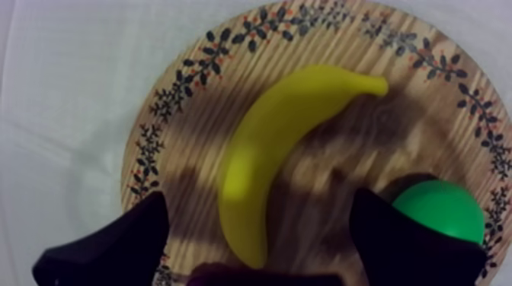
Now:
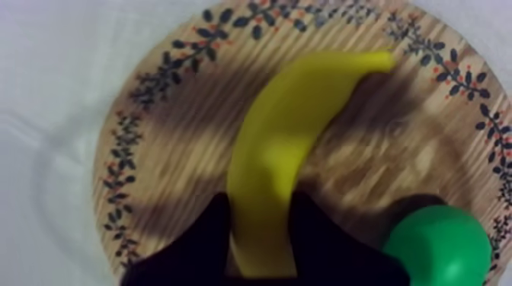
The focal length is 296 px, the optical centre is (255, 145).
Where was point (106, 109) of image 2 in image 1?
[130, 124]
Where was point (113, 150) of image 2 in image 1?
[138, 160]
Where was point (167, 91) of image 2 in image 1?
[181, 103]
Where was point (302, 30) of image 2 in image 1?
[289, 40]
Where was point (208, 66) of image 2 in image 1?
[214, 79]
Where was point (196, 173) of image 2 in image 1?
[211, 173]
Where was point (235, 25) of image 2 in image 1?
[233, 42]
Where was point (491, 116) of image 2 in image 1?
[471, 94]
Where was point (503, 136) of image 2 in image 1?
[486, 111]
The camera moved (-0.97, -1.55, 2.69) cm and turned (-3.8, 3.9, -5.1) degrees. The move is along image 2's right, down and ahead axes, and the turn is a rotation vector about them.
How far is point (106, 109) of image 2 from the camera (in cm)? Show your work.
Match in image 1: (130, 124)
Lens distortion: too large to triangulate
Depth by eye ≈ 18.4 cm
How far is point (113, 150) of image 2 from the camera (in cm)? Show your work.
Match in image 1: (138, 160)
Lens distortion: too large to triangulate
Depth by eye ≈ 17.6 cm
